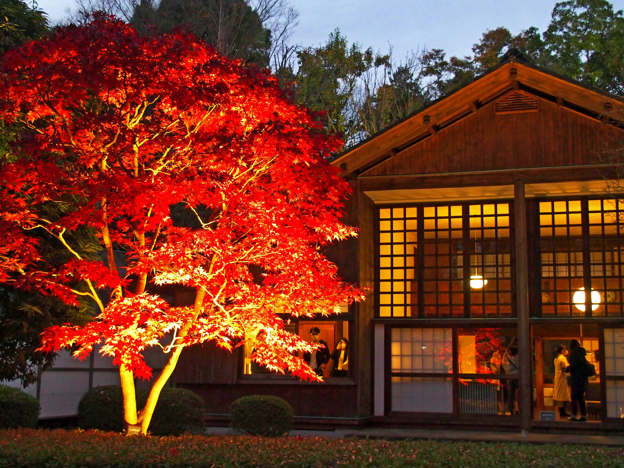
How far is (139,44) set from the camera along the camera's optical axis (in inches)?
392

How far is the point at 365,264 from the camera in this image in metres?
15.5

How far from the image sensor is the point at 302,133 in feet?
34.9

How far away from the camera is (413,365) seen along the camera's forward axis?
50.9ft

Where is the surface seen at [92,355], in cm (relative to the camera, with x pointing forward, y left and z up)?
(1811, 571, -315)

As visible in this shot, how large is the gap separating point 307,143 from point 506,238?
6.87 metres

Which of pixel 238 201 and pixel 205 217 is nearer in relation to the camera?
pixel 238 201

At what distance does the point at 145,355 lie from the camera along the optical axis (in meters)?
19.6

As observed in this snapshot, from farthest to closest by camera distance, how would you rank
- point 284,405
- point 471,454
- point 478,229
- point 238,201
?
point 478,229 → point 284,405 → point 238,201 → point 471,454

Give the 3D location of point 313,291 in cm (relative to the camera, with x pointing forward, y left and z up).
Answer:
(1123, -2, -93)

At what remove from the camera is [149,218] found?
32.1 feet

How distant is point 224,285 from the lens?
33.7 ft

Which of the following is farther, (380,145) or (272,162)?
(380,145)

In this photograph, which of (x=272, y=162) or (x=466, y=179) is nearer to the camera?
(x=272, y=162)

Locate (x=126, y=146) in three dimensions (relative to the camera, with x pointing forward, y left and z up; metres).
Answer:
(10.01, 2.66, 1.26)

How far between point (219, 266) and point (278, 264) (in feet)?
3.11

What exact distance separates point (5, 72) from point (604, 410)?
41.7ft

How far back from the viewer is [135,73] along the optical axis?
9888 millimetres

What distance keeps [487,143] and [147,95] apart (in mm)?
7417

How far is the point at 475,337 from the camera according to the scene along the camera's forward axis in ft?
50.6

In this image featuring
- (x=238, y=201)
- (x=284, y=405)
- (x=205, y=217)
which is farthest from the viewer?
(x=205, y=217)

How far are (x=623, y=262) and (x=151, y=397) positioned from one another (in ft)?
33.1

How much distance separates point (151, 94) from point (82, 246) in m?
3.50
